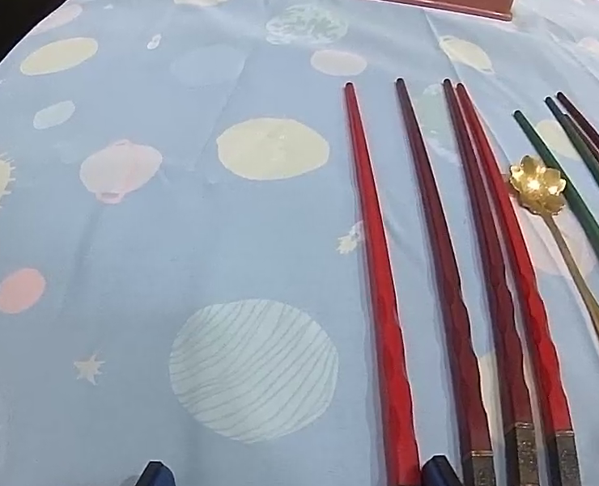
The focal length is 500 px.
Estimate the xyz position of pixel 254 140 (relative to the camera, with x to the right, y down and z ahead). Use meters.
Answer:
(-0.019, -0.044, 0.210)

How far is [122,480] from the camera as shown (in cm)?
11.1

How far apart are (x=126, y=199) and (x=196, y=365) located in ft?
0.260

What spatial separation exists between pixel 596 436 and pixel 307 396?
0.294ft

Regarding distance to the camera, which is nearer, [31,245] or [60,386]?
[60,386]

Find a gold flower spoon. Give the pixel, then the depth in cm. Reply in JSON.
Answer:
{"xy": [575, 264], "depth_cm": 17.2}

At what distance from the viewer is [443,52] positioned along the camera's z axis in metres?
0.285

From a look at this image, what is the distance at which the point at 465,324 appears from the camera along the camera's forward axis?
0.147 meters

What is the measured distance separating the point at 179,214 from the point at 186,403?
7.4 centimetres

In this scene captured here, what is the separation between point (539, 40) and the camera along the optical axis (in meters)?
0.327

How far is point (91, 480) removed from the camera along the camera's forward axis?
0.110 m

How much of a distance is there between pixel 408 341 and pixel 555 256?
7.7cm

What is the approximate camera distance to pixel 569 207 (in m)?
0.196

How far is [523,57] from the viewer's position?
296mm

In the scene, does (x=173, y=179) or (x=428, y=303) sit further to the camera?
(x=173, y=179)

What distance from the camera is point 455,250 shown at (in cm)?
17.2

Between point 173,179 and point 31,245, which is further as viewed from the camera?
point 173,179

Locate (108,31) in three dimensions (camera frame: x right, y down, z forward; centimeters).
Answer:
(-12.5, -14.7, 29.7)
